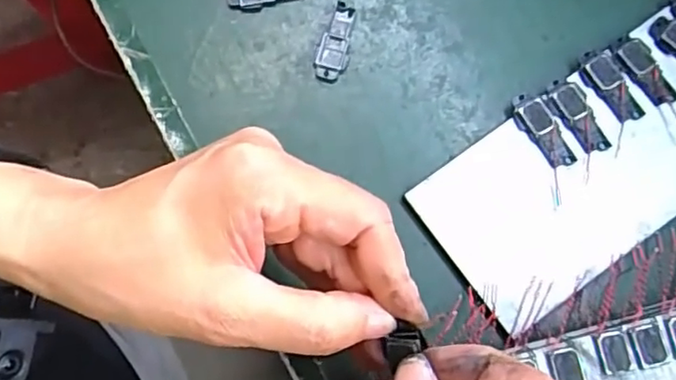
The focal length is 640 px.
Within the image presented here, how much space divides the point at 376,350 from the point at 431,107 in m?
0.129

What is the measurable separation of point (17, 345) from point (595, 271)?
245 mm

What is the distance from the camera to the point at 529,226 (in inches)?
11.41

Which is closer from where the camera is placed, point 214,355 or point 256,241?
point 256,241

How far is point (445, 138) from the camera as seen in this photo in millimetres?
305

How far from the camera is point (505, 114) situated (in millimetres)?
303

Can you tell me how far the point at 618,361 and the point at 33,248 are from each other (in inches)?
8.76

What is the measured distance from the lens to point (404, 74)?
1.022 ft

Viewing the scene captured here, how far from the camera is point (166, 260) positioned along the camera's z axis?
0.655ft

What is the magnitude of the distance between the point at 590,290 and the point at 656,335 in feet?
0.127

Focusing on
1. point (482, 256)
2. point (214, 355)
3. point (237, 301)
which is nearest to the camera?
point (237, 301)

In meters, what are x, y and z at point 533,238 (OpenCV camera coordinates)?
(0.088, 0.022, 0.288)

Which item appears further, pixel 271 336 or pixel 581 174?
pixel 581 174

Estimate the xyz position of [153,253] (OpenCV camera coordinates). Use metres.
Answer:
(-0.058, 0.020, 0.199)

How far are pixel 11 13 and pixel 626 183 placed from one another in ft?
3.601

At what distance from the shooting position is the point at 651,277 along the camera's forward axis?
28.6 cm

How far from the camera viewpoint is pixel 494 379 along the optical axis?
0.683ft

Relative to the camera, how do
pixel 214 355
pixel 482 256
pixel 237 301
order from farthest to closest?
pixel 214 355
pixel 482 256
pixel 237 301

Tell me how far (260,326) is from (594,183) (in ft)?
0.575

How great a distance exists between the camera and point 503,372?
208 mm

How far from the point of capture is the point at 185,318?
202mm

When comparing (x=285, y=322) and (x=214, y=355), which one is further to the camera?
(x=214, y=355)

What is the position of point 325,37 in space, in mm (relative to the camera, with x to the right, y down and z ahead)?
(-6, -75, 313)
